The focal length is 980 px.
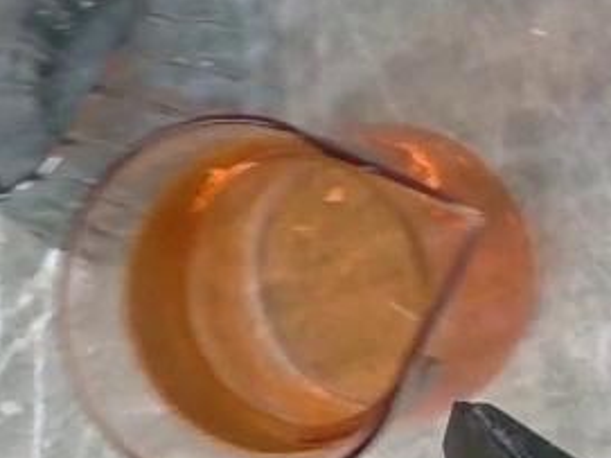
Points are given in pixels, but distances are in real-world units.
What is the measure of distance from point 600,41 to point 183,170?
0.142 metres

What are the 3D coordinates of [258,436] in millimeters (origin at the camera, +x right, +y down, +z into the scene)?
(-10, 43, 200)

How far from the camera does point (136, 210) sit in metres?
0.199

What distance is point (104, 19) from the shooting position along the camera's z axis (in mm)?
227

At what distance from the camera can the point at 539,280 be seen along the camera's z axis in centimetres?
28.9

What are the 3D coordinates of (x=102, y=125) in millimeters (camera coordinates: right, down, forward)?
(-48, -24, 231)

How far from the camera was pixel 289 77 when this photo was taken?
0.312 metres

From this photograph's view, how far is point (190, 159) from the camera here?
0.651ft

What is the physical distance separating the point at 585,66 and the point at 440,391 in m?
0.101

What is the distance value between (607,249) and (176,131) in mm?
146

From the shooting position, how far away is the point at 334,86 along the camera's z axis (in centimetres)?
30.7

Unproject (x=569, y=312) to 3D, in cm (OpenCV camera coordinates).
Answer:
(7.6, 2.4, 28.6)

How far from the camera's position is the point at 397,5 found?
11.85 inches

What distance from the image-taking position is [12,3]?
0.748 feet

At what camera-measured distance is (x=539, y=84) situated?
289 millimetres

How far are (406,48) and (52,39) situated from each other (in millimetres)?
116
